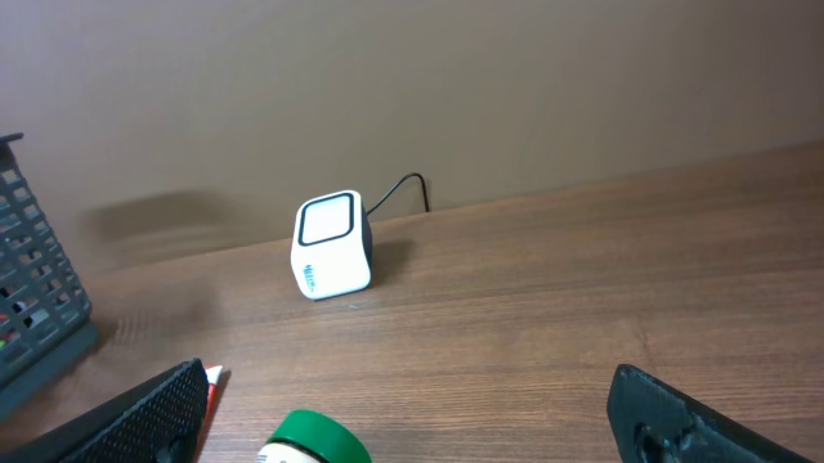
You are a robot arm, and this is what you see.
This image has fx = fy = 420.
To point right at the green cap seen at (310, 430), the image-frame shift for the gripper is down.
The TCP must translate sideways to align with the green cap seen at (310, 430), by 5.7 centimetres left.
The forward distance from the fingertips along the gripper's pointing direction to the green cap seen at (310, 430) is 10.0 centimetres.
